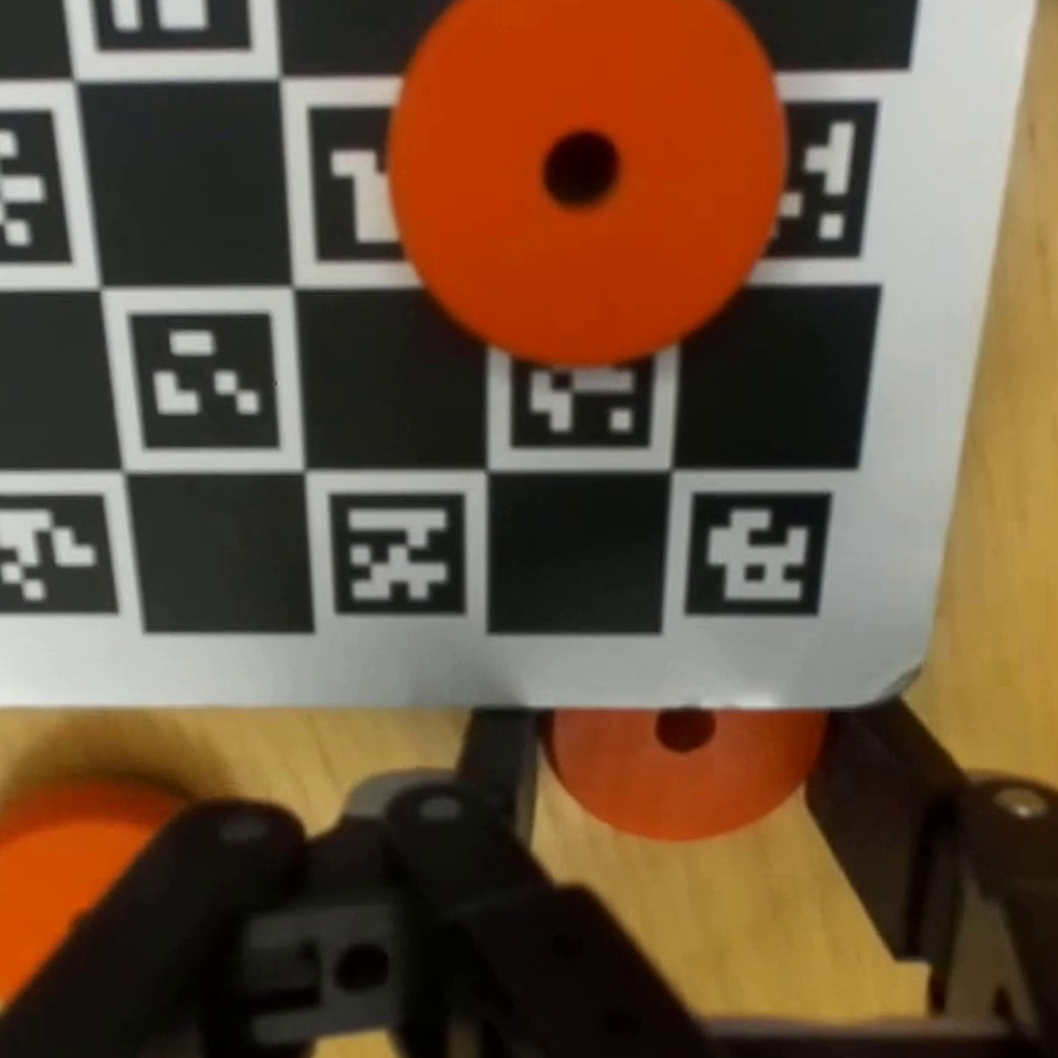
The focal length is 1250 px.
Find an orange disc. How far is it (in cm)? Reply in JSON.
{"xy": [584, 154], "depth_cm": 11.9}
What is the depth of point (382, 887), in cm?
11.9
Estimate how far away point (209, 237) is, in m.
0.129
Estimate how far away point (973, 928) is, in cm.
11.9
